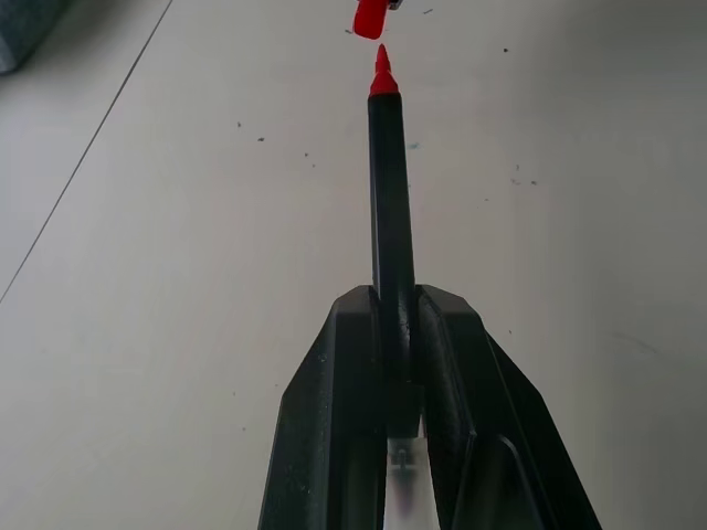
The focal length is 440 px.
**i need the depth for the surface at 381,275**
3.6 in.

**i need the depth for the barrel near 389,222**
3.8 in.

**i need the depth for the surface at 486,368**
2.6 in.

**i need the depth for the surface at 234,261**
6.9 in.

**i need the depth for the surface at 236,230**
7.2 in.

